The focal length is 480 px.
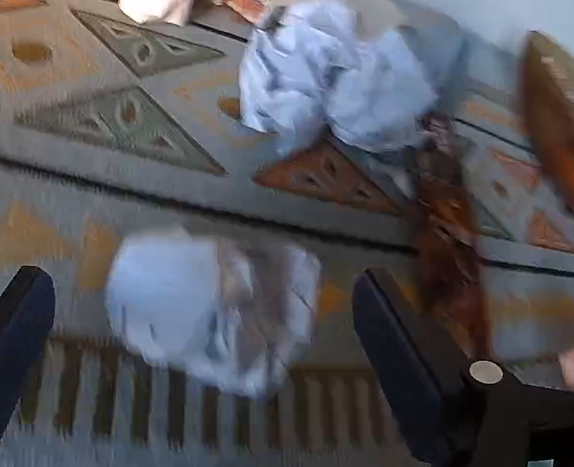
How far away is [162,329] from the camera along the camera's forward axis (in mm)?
123

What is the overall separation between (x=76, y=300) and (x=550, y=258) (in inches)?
11.35

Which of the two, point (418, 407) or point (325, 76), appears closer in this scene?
point (418, 407)

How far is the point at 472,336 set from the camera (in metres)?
0.177

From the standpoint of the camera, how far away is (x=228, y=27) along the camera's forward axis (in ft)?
0.832

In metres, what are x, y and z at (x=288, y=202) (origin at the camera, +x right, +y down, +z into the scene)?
(0.001, -0.013, 0.199)

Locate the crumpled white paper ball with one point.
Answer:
(217, 310)

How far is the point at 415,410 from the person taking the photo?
92 millimetres

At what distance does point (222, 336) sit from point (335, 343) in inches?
2.26

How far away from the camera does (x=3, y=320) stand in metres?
0.079

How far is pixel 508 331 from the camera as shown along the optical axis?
22.7 centimetres

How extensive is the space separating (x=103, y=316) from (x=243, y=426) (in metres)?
0.053

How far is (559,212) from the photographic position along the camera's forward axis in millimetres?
342

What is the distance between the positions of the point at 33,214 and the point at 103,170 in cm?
3.2

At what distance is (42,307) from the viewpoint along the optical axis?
3.76 inches

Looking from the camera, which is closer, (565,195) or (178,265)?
(178,265)

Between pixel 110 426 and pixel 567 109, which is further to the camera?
pixel 567 109

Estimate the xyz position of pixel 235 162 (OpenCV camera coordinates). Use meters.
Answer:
(-0.021, -0.029, 0.196)
